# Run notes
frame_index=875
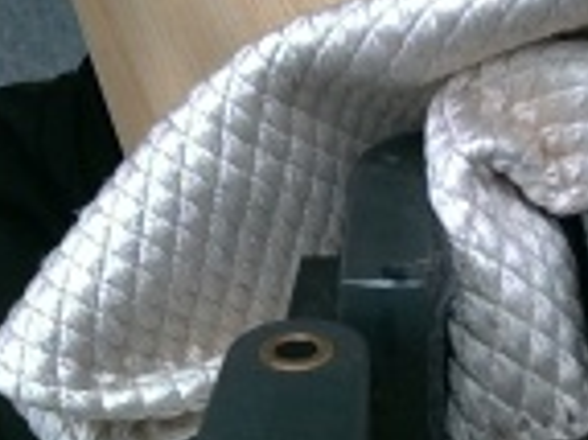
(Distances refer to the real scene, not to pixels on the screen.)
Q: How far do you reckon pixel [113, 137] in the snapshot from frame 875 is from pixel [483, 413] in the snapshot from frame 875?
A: approx. 0.243 m
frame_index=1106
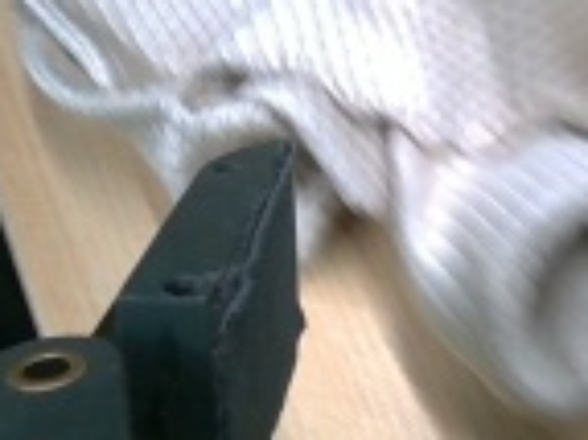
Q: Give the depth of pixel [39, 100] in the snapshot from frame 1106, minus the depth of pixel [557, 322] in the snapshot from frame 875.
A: 0.109 m
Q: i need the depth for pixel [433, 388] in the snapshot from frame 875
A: approx. 0.076 m
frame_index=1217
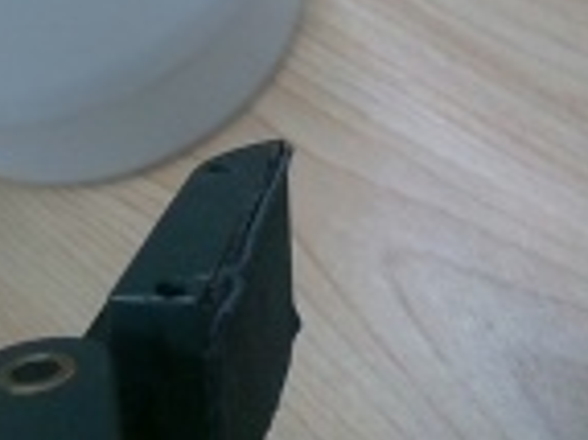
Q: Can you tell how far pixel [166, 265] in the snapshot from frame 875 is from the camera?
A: approx. 0.091 m
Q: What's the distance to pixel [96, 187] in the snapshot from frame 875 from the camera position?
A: approx. 0.297 m
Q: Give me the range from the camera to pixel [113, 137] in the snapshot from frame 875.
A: approx. 0.305 m
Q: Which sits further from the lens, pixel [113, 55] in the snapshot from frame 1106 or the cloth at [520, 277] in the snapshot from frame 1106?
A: pixel [113, 55] in the snapshot from frame 1106
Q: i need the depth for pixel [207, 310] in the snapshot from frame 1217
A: approx. 0.072 m
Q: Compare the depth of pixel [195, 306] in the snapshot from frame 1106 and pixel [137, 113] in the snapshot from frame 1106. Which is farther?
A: pixel [137, 113] in the snapshot from frame 1106
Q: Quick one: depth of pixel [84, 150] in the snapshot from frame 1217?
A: approx. 0.162 m
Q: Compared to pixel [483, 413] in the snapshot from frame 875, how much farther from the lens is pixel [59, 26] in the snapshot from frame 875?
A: approx. 1.043 m
